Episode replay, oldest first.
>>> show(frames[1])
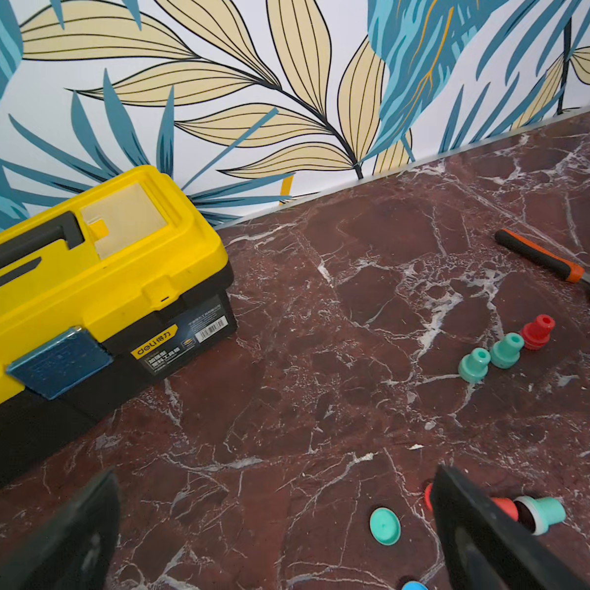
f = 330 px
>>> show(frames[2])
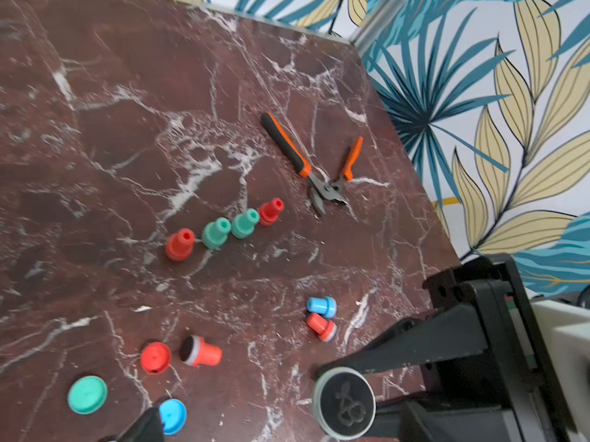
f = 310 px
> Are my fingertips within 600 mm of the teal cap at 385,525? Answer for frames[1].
Yes.
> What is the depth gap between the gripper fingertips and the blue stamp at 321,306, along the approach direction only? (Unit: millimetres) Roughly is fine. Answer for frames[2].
Roughly 263 mm.
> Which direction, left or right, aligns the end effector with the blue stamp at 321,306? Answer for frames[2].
Right.
